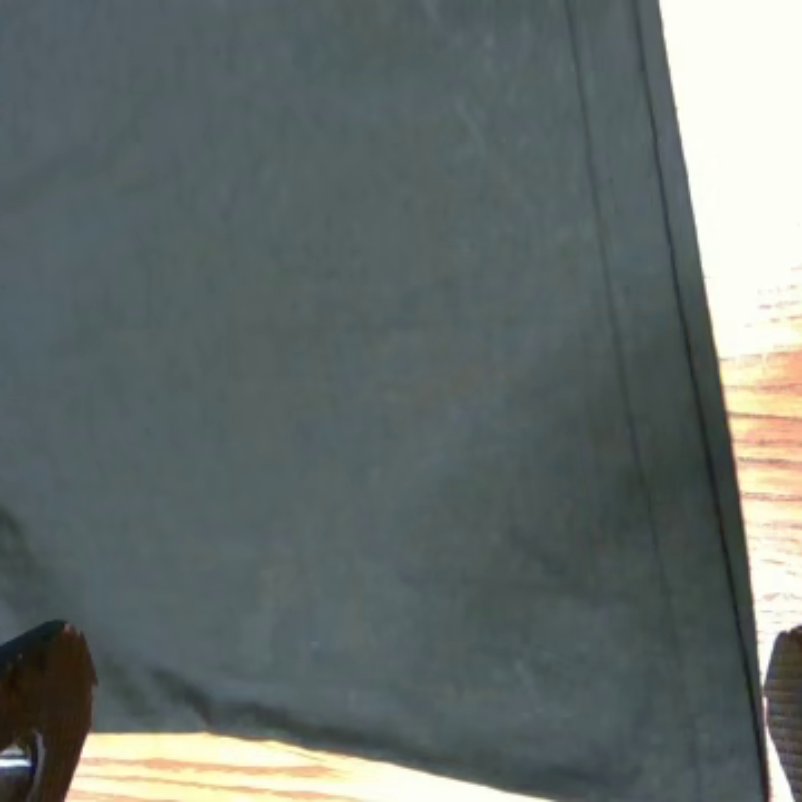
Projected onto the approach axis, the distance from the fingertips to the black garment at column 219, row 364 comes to one hundred seventy-three millimetres.
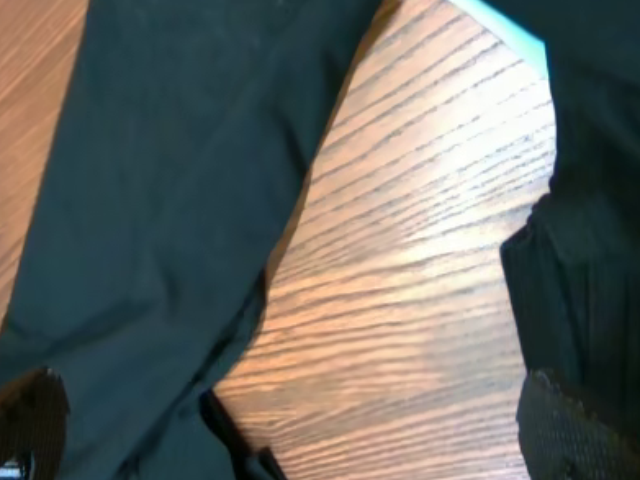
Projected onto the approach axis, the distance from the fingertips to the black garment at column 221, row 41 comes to two hundred forty-one millimetres.
